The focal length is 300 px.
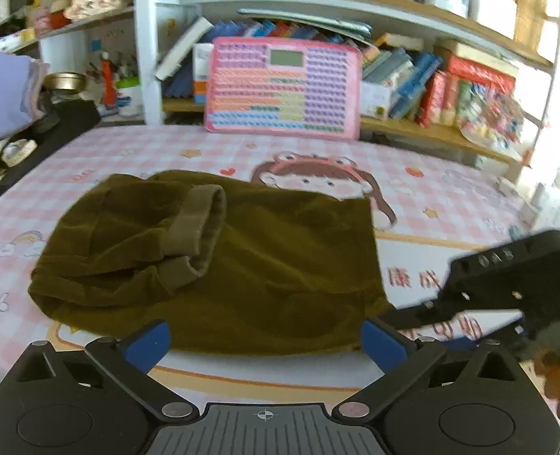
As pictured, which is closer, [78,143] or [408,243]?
[408,243]

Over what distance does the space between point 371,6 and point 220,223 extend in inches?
23.83

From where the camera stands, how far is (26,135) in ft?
1.615

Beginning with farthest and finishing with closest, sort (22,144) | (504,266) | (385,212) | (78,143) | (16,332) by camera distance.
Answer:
1. (78,143)
2. (22,144)
3. (385,212)
4. (16,332)
5. (504,266)

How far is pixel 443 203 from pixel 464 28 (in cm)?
42.4

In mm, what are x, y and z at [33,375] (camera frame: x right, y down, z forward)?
(-74, 43, 59)

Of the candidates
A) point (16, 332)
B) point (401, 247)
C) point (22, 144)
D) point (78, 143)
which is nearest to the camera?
point (16, 332)

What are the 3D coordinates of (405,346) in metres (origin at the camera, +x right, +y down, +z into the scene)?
(0.044, 0.040, 0.092)

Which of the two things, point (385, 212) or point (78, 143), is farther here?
point (78, 143)

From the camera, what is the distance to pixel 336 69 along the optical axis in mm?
561

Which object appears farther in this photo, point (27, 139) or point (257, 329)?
point (27, 139)

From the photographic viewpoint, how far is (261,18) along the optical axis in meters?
0.550

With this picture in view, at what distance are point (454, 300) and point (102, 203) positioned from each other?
0.320 m

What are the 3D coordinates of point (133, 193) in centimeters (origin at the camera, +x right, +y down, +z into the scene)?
(-15.3, -3.8, 28.8)

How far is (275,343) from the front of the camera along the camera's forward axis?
0.216m

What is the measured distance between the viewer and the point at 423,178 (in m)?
0.500

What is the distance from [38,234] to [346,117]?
1.910 ft

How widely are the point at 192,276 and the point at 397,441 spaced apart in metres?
0.220

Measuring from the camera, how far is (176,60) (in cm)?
54.0

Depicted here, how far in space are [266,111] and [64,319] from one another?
51.2 centimetres

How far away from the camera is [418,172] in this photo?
51.8 cm

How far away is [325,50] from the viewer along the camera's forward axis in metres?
0.553

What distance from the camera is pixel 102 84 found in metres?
0.716
